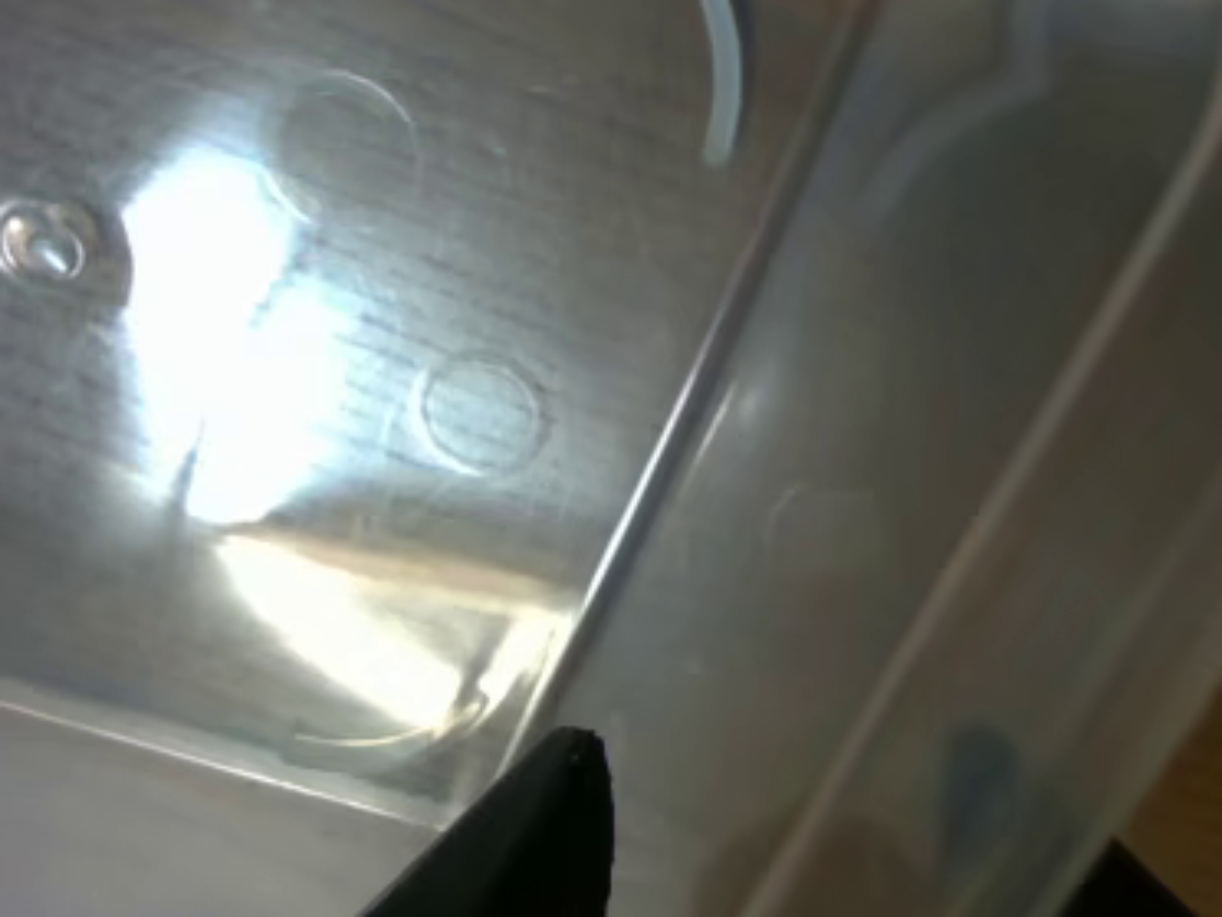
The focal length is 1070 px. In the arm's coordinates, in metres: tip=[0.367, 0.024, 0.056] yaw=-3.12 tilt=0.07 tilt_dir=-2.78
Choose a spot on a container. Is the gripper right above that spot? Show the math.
Container: pixel (655, 287)
Going straight down, the gripper lands at: (732, 474)
Offset right in the picture ≈ -0.010 m
Offset up in the picture ≈ 0.028 m
Picture right, in the arm's axes = (cos(yaw), sin(yaw)) = (cos(-3.12), sin(-3.12)) = (-1.000, -0.022)
Picture up, in the arm's axes = (-sin(yaw), cos(yaw)) = (0.022, -1.000)
Move = offset right * picture right + offset up * picture up = -0.010 * (-1.000, -0.022) + 0.028 * (0.022, -1.000) = (0.011, -0.028) m
Goal = tip + move = (0.367, 0.024) + (0.011, -0.028) = (0.378, -0.004) m
Distance to move = sqrt(0.011^2 + (-0.028)^2) = 0.030 m
Lined up (within 0.02 m)? 0.030 >= 0.02, so no
